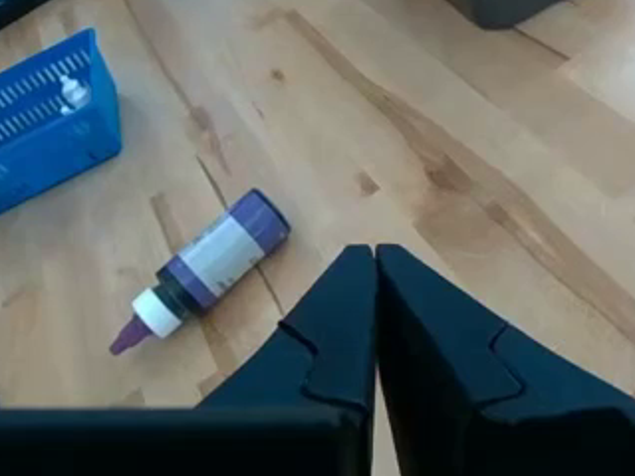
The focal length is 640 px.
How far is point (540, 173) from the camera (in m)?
0.353
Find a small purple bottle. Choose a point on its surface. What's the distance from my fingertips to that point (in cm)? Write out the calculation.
Where the fingertips would meet: at (390, 282), depth ≈ 10.9 cm
Small purple bottle: at (241, 238), depth ≈ 36.0 cm
Ahead = object depth - fingertip depth = 36.0 - 10.9 = 25.1 cm
Right of the fingertips ≈ -5.9 cm
Down from the fingertips ≈ 1.8 cm
Distance = sqrt(ahead^2 + right^2 + down^2) = sqrt(25.1^2 + (-5.9)^2 + 1.8^2) = 25.8 cm
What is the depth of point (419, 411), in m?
0.075
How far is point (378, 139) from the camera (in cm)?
41.4
